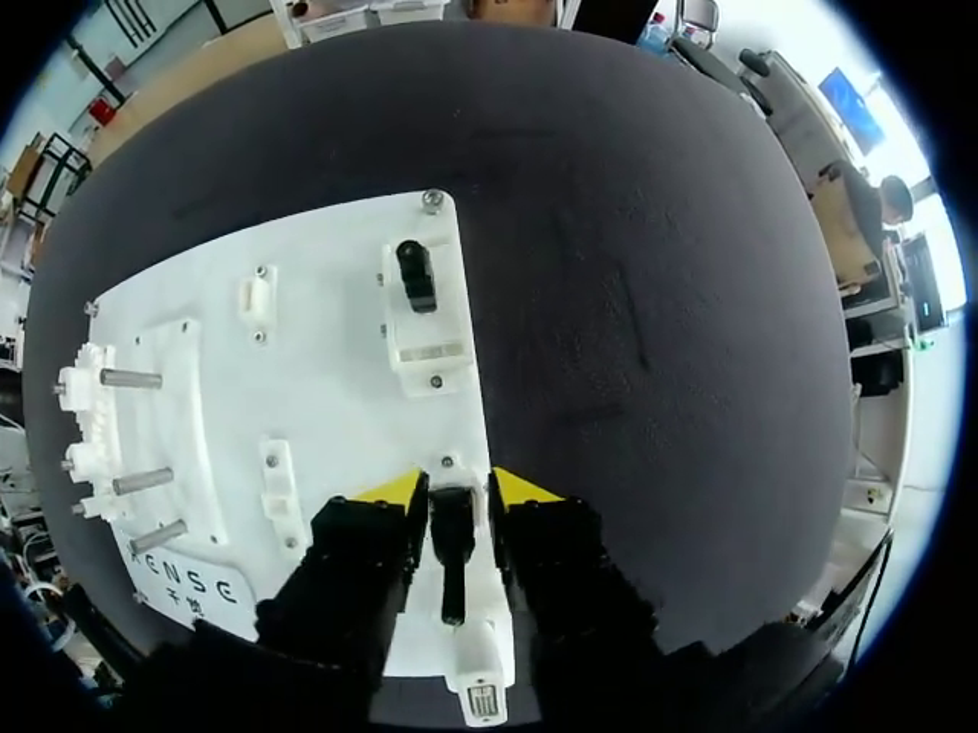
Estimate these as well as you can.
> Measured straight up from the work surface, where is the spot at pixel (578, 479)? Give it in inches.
The spot at pixel (578, 479) is 0.0in above the work surface.
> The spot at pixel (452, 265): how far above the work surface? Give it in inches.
Measured up from the work surface, the spot at pixel (452, 265) is at 1.1in.
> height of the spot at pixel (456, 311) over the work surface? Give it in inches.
Relative to the work surface, the height of the spot at pixel (456, 311) is 1.1in.
